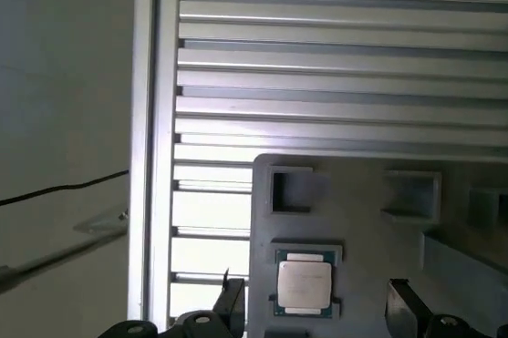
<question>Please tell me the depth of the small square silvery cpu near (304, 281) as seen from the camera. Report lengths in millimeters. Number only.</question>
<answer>285</answer>
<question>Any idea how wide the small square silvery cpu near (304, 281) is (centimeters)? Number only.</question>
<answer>4.3</answer>
